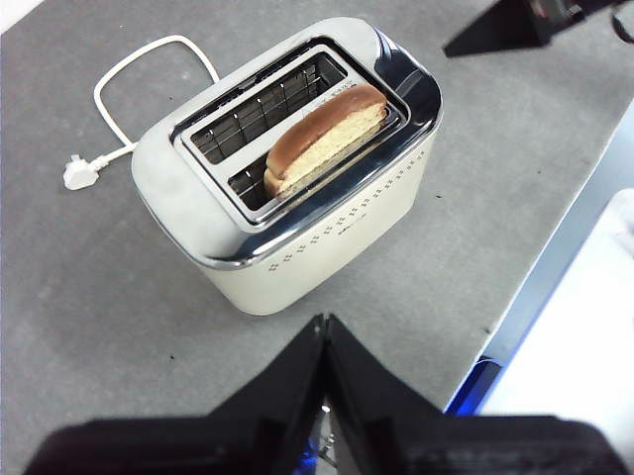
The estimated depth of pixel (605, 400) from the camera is 45 cm.
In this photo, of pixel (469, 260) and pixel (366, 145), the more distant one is pixel (469, 260).
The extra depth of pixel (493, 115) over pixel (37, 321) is 8 cm.
